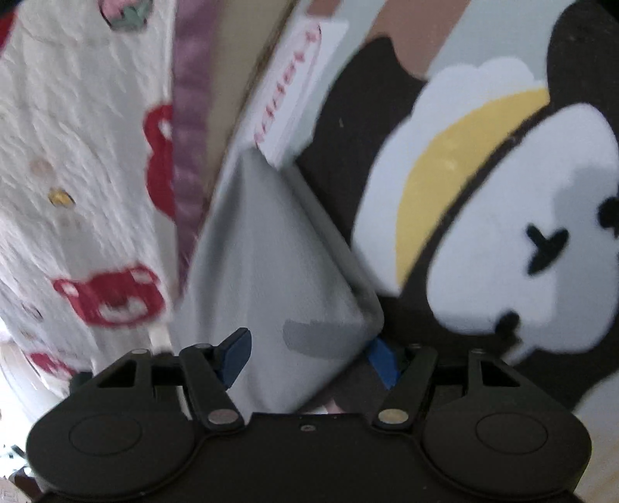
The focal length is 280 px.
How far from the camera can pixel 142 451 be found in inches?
1.58

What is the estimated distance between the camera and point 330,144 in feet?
0.60

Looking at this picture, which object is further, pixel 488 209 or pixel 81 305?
pixel 81 305

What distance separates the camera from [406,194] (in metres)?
0.13

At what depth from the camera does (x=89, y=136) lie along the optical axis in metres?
0.27

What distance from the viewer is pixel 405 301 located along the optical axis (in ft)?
0.43

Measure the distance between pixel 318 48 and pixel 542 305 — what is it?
24.7 centimetres

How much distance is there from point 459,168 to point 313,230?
86 millimetres

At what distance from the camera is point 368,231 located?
0.15m

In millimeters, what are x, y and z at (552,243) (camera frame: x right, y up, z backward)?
(85, 8, -73)

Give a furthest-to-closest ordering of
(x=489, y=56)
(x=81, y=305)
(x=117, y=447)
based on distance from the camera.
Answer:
1. (x=81, y=305)
2. (x=489, y=56)
3. (x=117, y=447)

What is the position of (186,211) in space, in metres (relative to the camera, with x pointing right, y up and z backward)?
(-0.191, 0.086, -0.426)

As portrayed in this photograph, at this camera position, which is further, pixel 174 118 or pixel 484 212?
pixel 174 118

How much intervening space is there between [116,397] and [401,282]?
0.12m

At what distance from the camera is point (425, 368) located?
0.250 ft

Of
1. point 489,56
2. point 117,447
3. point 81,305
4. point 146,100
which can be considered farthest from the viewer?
point 81,305

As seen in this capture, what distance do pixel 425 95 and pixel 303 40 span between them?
180 mm

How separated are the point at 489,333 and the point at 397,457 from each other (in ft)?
0.24

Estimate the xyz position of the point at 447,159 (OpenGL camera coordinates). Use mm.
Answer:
(62, 47, -111)

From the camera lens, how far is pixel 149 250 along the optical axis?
44.9 centimetres

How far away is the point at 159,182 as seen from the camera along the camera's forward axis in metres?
0.37

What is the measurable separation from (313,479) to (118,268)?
54.4cm
